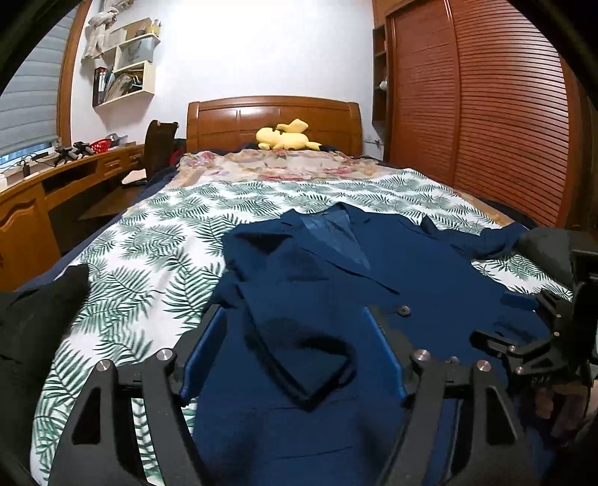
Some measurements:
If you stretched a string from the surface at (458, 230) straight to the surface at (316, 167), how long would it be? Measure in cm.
Roughly 99.9 centimetres.

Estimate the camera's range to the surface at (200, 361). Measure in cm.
Estimated at 7.6 centimetres.

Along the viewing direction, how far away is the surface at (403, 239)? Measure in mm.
435 millimetres.

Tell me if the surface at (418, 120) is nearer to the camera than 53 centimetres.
no

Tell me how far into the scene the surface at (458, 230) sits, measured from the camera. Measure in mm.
475 millimetres from the camera.

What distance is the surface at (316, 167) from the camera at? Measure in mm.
Maybe 1321 millimetres.

